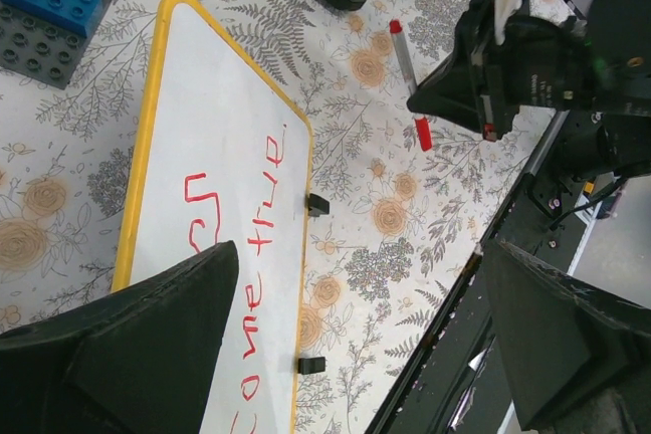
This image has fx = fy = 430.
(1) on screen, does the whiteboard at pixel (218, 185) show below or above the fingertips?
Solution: Above
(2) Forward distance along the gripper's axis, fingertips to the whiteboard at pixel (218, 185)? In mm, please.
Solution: 94 millimeters
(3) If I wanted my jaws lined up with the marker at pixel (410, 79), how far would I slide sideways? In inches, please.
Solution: 1.6 inches right
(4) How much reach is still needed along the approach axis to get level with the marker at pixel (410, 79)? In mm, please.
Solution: 243 millimeters
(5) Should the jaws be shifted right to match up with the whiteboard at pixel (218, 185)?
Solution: No
